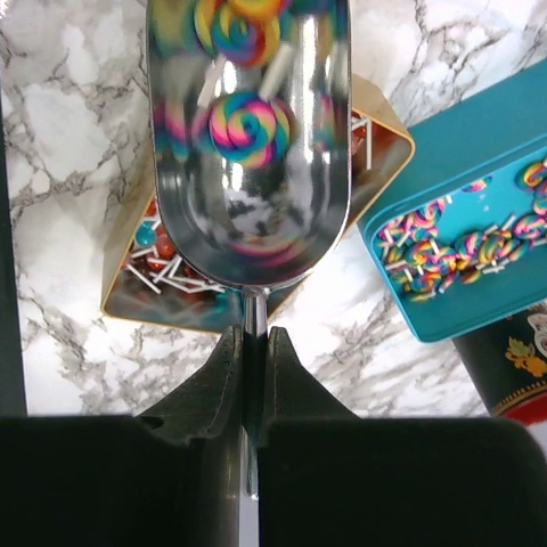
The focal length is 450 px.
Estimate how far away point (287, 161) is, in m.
0.126
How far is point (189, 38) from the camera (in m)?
0.114
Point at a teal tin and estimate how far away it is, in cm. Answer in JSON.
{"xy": [506, 128], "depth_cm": 24.9}
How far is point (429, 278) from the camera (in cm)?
38.7
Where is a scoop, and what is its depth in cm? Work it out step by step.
Location: (253, 227)
Edges: (164, 223), (344, 223)
Size in the image = 344 - 164 = 180 px
Physical size ≈ 5.3 cm
Distance = focal length · physical size / size in the image = 450 · 5.3 / 180 = 13.2 cm
